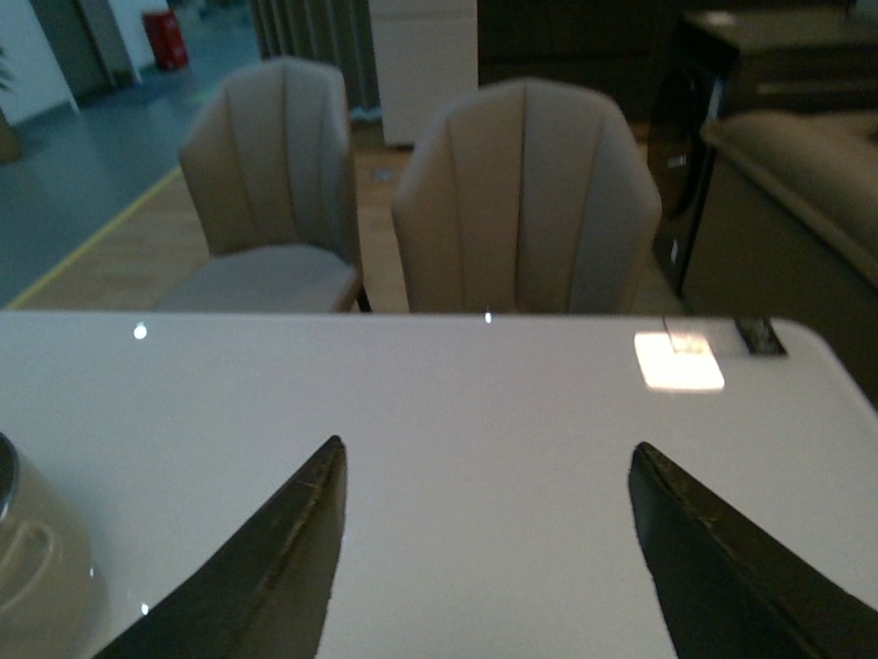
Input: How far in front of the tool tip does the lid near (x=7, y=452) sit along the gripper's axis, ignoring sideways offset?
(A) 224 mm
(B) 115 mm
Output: (A) 224 mm
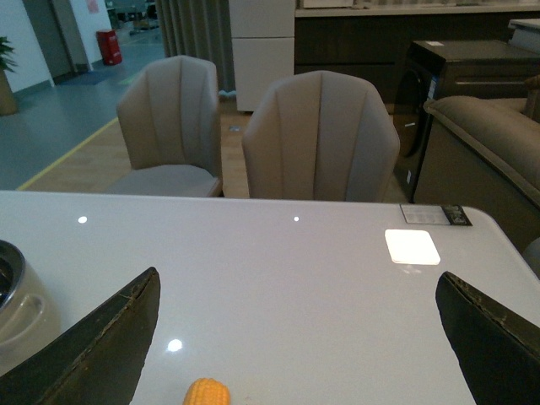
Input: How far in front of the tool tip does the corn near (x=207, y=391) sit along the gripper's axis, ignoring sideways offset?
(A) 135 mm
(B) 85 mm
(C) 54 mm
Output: (A) 135 mm
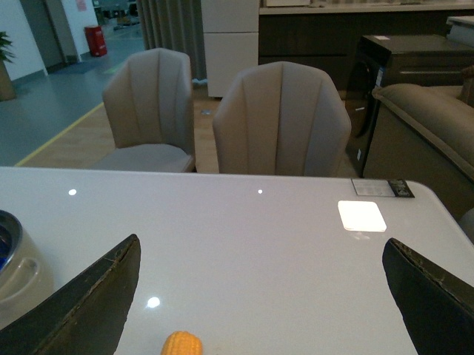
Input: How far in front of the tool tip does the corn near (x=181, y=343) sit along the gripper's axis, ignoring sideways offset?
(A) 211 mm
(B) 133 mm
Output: (B) 133 mm
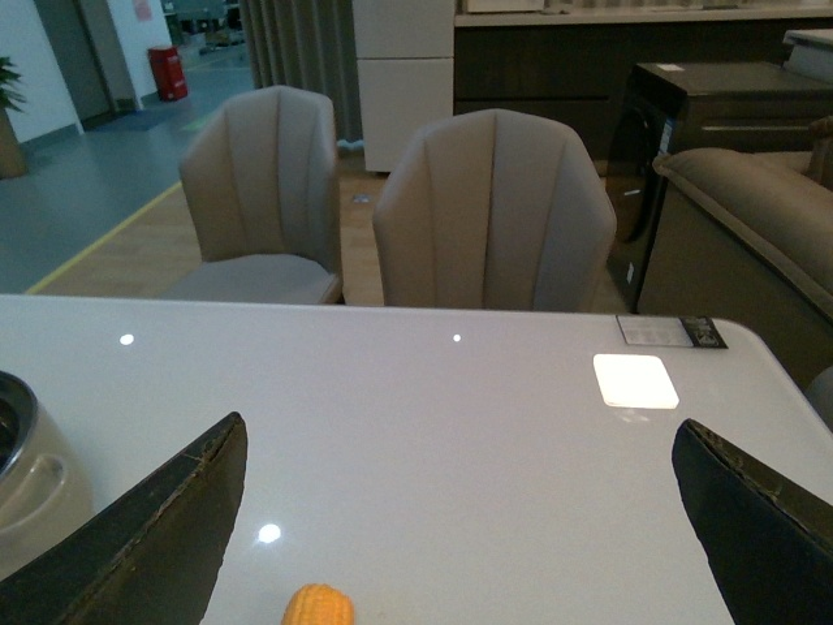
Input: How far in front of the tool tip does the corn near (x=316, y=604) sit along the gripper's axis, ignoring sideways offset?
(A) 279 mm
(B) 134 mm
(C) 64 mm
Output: (B) 134 mm
